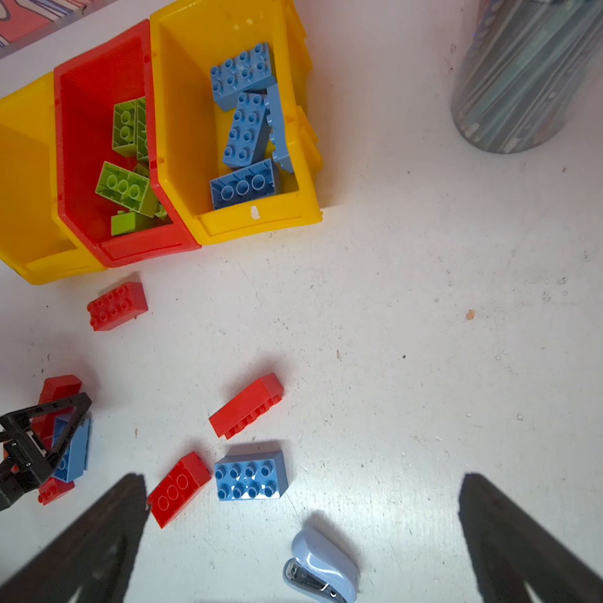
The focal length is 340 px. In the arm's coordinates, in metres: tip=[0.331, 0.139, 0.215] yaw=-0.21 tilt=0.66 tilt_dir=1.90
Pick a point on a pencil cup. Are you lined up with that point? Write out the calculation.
Pencil cup: pixel (524, 72)
Going straight down, the gripper lands at: (384, 385)
Offset right in the picture ~ 0.090 m
Offset up in the picture ~ 0.175 m
Picture right, in the arm's axes = (cos(yaw), sin(yaw)) = (cos(-0.21), sin(-0.21)) = (0.978, -0.208)
Picture up, in the arm's axes = (-sin(yaw), cos(yaw)) = (0.208, 0.978)
Move = offset right * picture right + offset up * picture up = 0.090 * (0.978, -0.208) + 0.175 * (0.208, 0.978) = (0.124, 0.152) m
New position = tip + move = (0.331, 0.139) + (0.124, 0.152) = (0.455, 0.291) m
Distance to move = sqrt(0.124**2 + 0.152**2) = 0.196 m
Lined up (within 0.02 m)? 0.196 >= 0.02, so no
